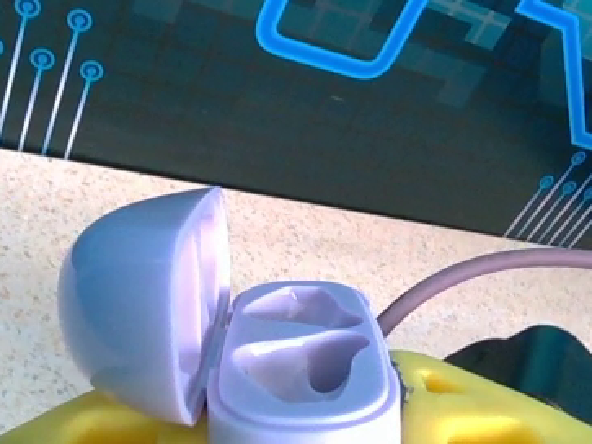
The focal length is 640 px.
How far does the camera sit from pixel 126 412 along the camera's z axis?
0.233ft

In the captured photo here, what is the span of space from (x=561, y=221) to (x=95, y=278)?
2.563 ft

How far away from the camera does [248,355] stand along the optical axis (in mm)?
73

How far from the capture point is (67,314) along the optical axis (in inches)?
2.52

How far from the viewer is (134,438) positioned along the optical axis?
0.231 ft

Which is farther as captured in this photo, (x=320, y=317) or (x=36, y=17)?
(x=36, y=17)

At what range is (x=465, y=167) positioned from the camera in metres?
0.664

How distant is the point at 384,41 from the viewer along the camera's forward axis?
1.754ft

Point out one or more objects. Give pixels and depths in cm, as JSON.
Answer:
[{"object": "open charging case", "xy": [304, 410], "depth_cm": 6.1}]

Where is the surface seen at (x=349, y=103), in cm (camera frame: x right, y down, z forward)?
(4.9, -10.8, 57.1)

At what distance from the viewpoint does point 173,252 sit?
0.062 meters

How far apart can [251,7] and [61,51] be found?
15.0 cm

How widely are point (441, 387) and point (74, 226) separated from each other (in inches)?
17.48

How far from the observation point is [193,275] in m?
0.070

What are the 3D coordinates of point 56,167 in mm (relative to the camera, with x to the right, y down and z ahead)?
(-197, -45, 519)

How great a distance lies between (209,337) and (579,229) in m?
0.797

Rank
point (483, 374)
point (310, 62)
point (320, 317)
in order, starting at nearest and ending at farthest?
1. point (320, 317)
2. point (483, 374)
3. point (310, 62)

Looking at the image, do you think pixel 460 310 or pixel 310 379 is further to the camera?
pixel 460 310
